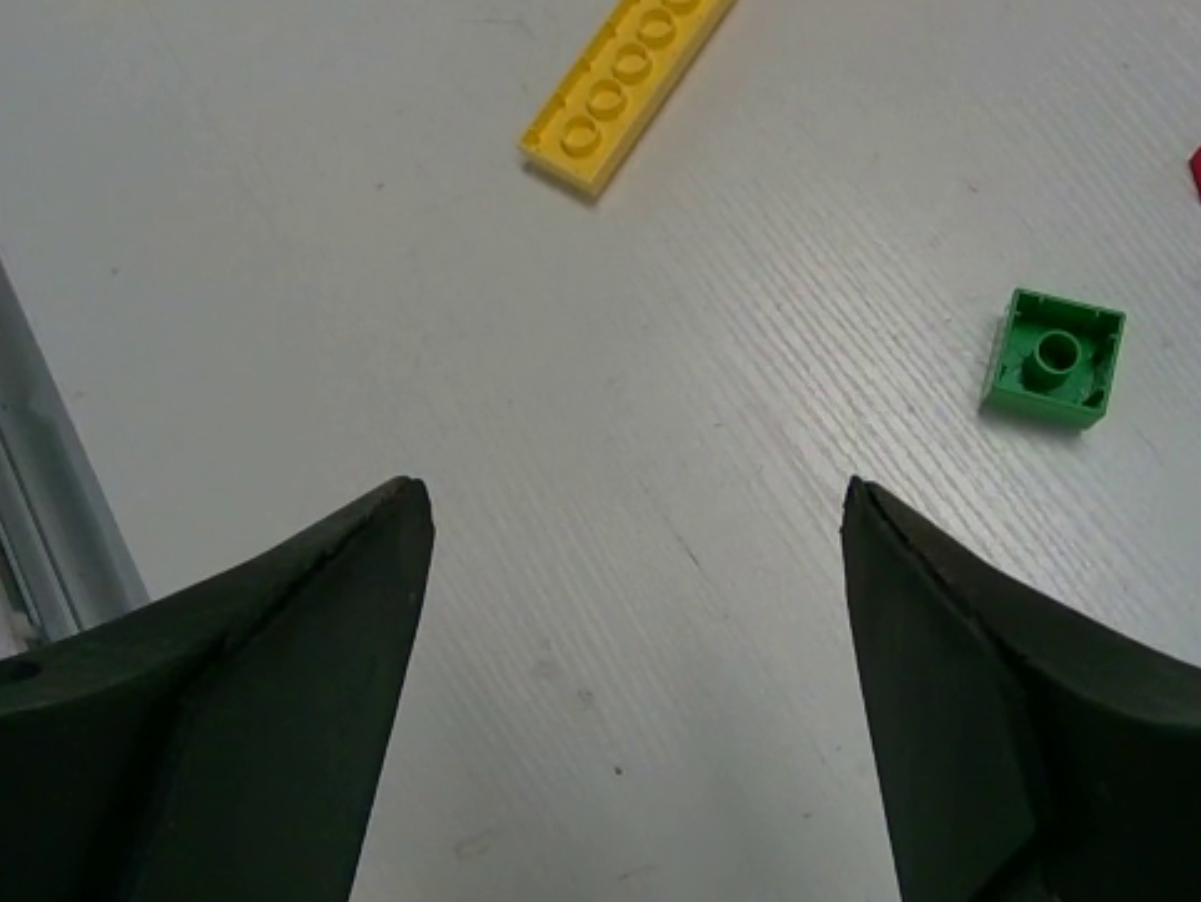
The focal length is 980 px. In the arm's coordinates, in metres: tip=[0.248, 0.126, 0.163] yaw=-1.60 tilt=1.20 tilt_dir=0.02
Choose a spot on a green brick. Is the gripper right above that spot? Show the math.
Green brick: pixel (1055, 362)
Spot straight below the gripper: (709, 604)
Error right in the image ≈ 0.105 m
Error up in the image ≈ 0.069 m
Image right, in the arm's axes = (cos(yaw), sin(yaw)) = (cos(-1.60), sin(-1.60)) = (-0.029, -1.000)
Image up, in the arm's axes = (-sin(yaw), cos(yaw)) = (1.000, -0.029)
Move = error right × image right + error up × image up = 0.105 × (-0.029, -1.000) + 0.069 × (1.000, -0.029) = (0.066, -0.107) m
Target = tip + move = (0.248, 0.126) + (0.066, -0.107) = (0.314, 0.019) m
Distance to move = √(0.066² + (-0.107)²) = 0.126 m
Lined up (within 0.02 m)? 0.126 ≥ 0.02, so no
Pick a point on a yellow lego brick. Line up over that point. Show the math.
Yellow lego brick: pixel (678, 1)
Spot straight below the gripper: (709, 604)
Error right in the image ≈ -0.009 m
Error up in the image ≈ 0.205 m
Image right, in the arm's axes = (cos(yaw), sin(yaw)) = (cos(-1.60), sin(-1.60)) = (-0.029, -1.000)
Image up, in the arm's axes = (-sin(yaw), cos(yaw)) = (1.000, -0.029)
Move = error right × image right + error up × image up = -0.009 × (-0.029, -1.000) + 0.205 × (1.000, -0.029) = (0.205, 0.003) m
Target = tip + move = (0.248, 0.126) + (0.205, 0.003) = (0.453, 0.129) m
Distance to move = √(0.205² + 0.003²) = 0.205 m
Lined up before the move (within 0.02 m)? 0.205 ≥ 0.02, so no
